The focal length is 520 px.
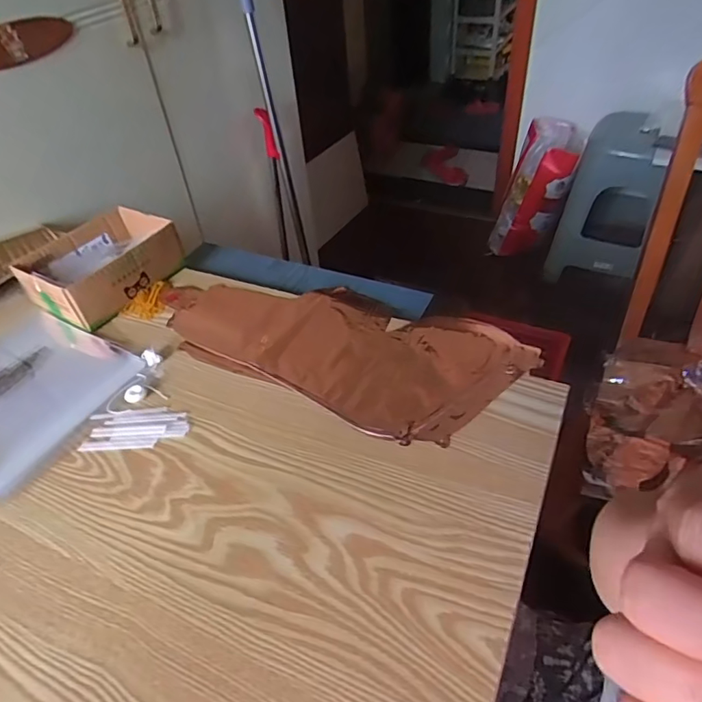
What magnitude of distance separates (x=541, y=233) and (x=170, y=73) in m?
1.747

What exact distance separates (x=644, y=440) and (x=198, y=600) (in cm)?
79.6

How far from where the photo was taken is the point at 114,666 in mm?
387

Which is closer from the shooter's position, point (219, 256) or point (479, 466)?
point (479, 466)

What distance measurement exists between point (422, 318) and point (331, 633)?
0.397 m

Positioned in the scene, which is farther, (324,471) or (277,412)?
(277,412)

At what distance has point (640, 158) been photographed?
1850 millimetres

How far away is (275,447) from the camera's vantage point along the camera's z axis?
52.8 cm

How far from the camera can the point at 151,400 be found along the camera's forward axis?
1.913 ft

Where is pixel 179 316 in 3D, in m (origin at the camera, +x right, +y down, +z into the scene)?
(-0.227, -0.046, 0.685)

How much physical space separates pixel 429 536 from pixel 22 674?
331 mm

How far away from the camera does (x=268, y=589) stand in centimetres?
42.3

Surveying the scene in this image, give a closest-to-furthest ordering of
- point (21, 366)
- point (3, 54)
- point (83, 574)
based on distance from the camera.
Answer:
point (83, 574) → point (21, 366) → point (3, 54)

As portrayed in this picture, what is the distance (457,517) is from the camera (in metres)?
0.457

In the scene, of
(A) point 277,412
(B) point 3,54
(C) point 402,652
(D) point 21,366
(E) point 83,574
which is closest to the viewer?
(C) point 402,652

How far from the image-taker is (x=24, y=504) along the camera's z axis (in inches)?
19.50

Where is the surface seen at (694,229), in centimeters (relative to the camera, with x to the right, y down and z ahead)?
(114.1, -40.3, 172.5)

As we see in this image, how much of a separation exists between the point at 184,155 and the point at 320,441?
0.877 m

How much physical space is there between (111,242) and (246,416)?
0.410 m

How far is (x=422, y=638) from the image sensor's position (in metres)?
0.387

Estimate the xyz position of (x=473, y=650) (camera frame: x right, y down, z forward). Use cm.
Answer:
(8.9, 21.8, 37.8)

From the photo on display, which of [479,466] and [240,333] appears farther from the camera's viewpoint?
[240,333]

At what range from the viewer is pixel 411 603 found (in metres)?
0.406
